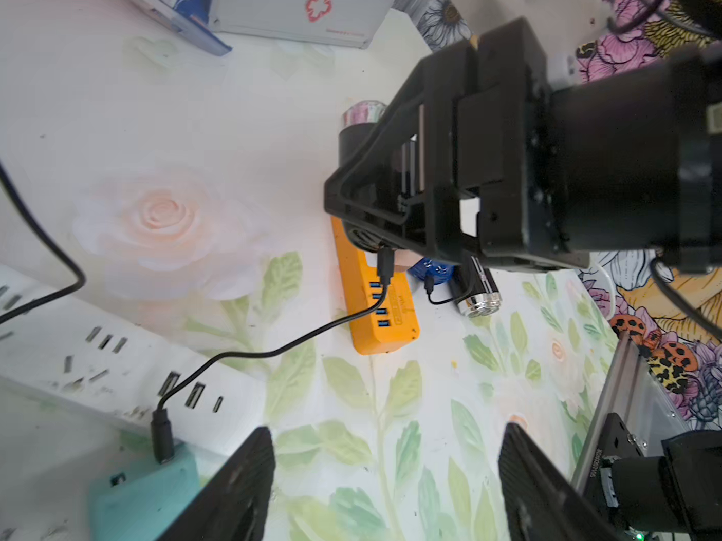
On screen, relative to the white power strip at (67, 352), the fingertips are lower.
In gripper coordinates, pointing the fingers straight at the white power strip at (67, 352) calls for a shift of 0.155 m left and 0.028 m down.
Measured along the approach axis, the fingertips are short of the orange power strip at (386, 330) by 0.159 m.
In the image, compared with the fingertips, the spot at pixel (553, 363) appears higher.
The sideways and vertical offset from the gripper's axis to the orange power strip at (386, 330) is 0.004 m left and 0.090 m down.
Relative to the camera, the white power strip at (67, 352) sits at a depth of 0.166 m.
